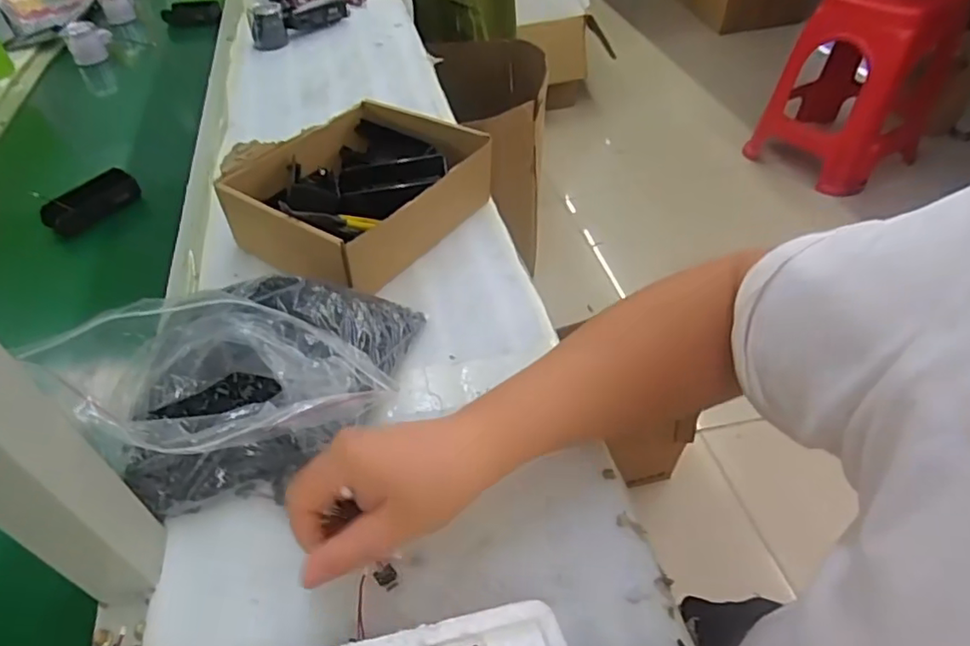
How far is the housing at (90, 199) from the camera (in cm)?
67.5
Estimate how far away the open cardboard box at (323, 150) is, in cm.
56.9
